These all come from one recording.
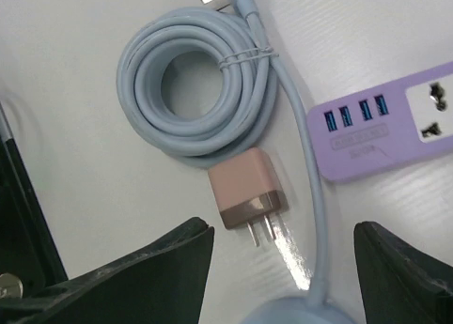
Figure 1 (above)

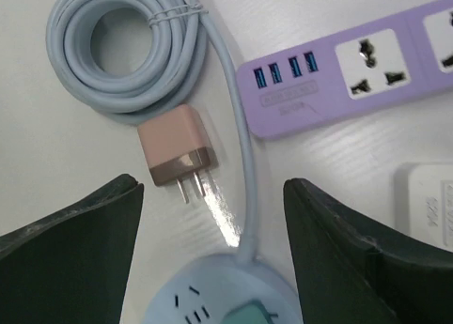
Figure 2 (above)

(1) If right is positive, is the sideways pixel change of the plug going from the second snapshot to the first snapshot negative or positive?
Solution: positive
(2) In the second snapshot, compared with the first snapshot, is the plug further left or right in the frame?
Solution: left
